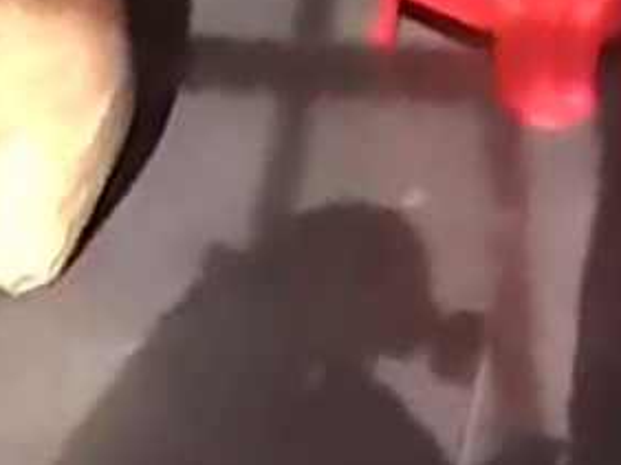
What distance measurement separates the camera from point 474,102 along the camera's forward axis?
7.078 ft

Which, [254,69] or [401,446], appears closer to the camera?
[401,446]

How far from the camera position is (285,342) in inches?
67.42

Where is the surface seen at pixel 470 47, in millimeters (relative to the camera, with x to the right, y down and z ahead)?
(225, -261, 2282)

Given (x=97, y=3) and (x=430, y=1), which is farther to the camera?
(x=430, y=1)

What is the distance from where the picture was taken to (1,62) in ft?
5.540

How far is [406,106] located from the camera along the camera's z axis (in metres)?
2.126

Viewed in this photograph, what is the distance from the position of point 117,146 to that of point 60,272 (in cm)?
15.7

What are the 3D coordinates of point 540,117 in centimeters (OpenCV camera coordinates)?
(30.4, -15.1, 214.0)

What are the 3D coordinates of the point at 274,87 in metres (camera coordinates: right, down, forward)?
(-0.050, -0.198, 2.201)

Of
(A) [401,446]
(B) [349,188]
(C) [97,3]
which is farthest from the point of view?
(B) [349,188]

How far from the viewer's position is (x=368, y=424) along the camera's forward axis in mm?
1589

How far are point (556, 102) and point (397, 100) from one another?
21.2 centimetres

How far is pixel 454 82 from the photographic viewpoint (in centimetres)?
221.5

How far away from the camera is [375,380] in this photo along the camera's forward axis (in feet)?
5.331

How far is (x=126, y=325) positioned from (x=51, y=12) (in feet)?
1.172

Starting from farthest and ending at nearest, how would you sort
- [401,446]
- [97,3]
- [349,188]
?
[349,188], [97,3], [401,446]

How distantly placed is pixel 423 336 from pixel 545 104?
0.564 m

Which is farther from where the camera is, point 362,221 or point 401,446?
point 362,221

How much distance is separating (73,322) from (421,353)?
40.4cm

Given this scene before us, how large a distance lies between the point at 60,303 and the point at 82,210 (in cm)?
11.2

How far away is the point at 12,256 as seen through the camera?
1784 mm

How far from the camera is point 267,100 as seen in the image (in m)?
2.207
